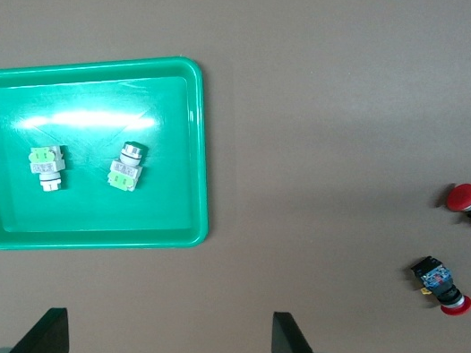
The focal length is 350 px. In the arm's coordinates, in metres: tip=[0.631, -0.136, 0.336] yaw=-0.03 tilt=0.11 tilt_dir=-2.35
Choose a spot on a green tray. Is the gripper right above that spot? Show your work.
Green tray: pixel (87, 108)
Spot straight below the gripper: (202, 206)
Gap right in the image ≈ -0.159 m
Gap up in the image ≈ 0.136 m
Image right, in the arm's axes = (cos(yaw), sin(yaw)) = (cos(-0.03), sin(-0.03)) = (1.000, -0.030)
Image up, in the arm's axes = (-sin(yaw), cos(yaw)) = (0.030, 1.000)
Move = gap right × image right + gap up × image up = -0.159 × (1.000, -0.030) + 0.136 × (0.030, 1.000) = (-0.155, 0.141) m
New position = tip + move = (0.631, -0.136) + (-0.155, 0.141) = (0.476, 0.005) m
Length of the move = √((-0.155)² + 0.141²) = 0.210 m
Lined up (within 0.02 m)? 0.210 ≥ 0.02, so no
